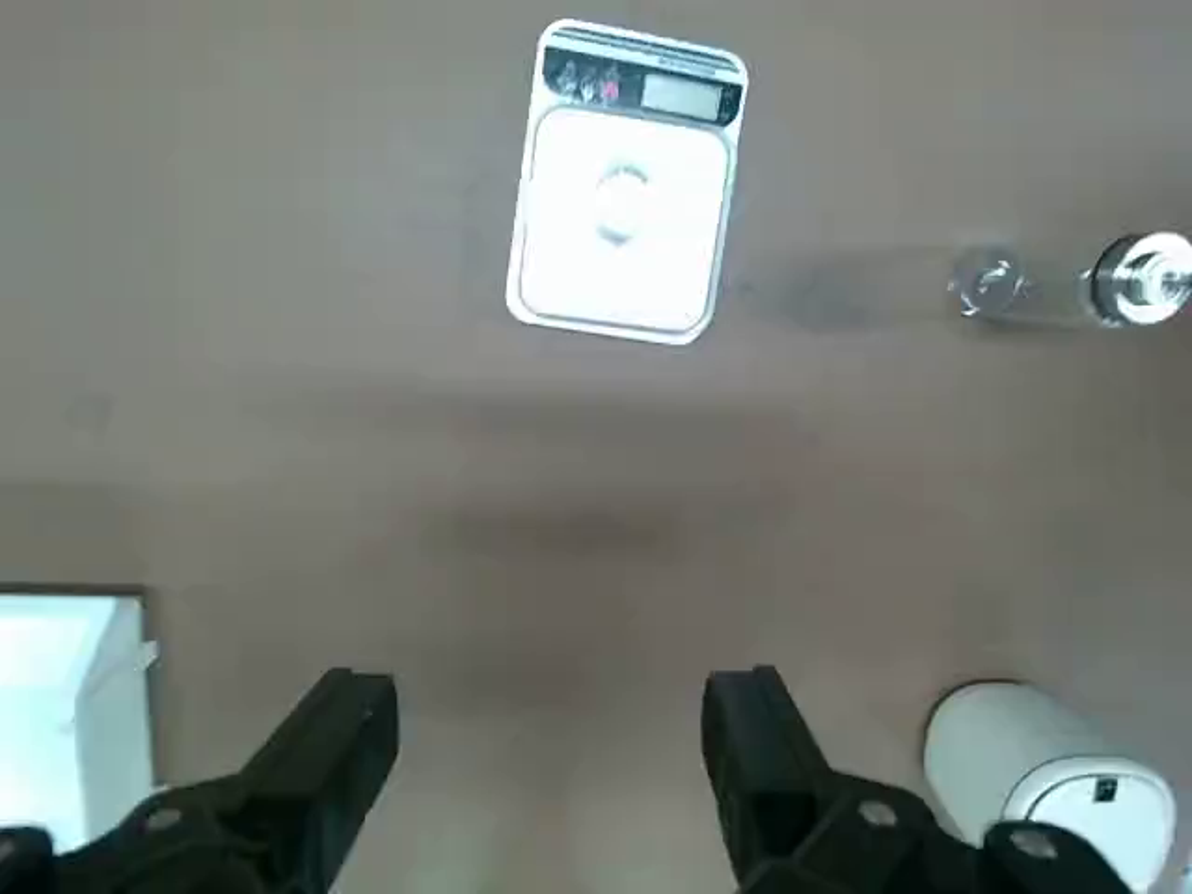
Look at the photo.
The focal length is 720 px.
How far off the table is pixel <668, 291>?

3.2 cm.

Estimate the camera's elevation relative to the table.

55.7 cm.

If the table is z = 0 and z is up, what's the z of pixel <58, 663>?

7.8 cm.

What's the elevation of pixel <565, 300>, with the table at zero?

2.9 cm.

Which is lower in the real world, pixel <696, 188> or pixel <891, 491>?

Pixel <891, 491>.

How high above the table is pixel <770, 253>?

0.0 cm.

